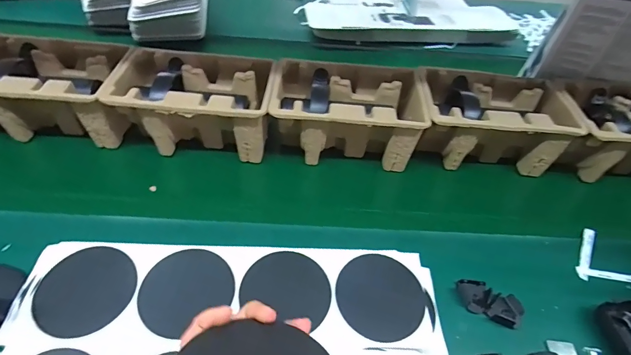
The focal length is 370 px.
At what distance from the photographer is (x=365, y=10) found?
906 mm

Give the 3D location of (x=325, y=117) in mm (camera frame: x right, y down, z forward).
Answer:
(14, -84, 512)

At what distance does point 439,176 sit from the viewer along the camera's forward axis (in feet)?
2.047

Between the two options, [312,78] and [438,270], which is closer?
[438,270]

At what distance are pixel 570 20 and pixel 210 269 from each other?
0.674 metres

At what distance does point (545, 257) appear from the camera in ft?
1.629

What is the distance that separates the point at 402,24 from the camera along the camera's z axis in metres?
0.859

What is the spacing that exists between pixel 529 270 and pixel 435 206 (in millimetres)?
172

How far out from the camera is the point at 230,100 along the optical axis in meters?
0.504

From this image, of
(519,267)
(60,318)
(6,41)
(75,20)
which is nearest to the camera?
(60,318)

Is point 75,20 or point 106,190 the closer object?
point 106,190

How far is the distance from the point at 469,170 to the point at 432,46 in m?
0.399

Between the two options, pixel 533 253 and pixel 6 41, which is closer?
pixel 533 253

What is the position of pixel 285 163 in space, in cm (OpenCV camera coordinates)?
(-5.0, -2.3, 62.1)

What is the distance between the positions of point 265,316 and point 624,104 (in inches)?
25.86

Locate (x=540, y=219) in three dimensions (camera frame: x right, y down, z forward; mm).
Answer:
(391, 73, 640)

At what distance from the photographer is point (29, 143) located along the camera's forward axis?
0.583 metres

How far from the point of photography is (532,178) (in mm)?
616

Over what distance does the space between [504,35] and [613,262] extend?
60.5 cm

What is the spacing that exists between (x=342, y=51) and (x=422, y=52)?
0.625ft

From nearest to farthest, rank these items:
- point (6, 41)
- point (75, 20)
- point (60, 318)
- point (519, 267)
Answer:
point (60, 318) < point (519, 267) < point (6, 41) < point (75, 20)

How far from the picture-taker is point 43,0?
933 millimetres

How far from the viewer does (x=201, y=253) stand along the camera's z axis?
40.5 cm
